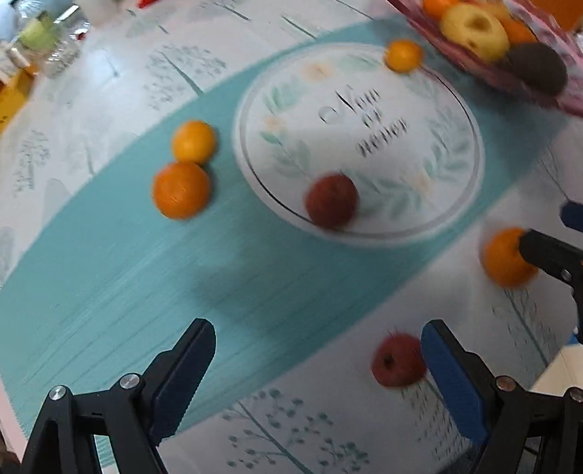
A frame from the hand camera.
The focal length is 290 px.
Q: How far is the surface at 233,458 to the surface at 411,445?
A: 0.119 meters.
Q: How far is the surface at 73,194 to the surface at 334,130?
A: 0.249 meters.
Q: How far is the surface at 534,204 to the surface at 79,193?
A: 0.407 meters.
Q: From the camera's point of view, is the surface at 334,130 or the surface at 233,458 farther away?
A: The surface at 334,130.
Q: Which is farther away in this picture, the surface at 280,403 or the surface at 73,194?
A: The surface at 73,194.
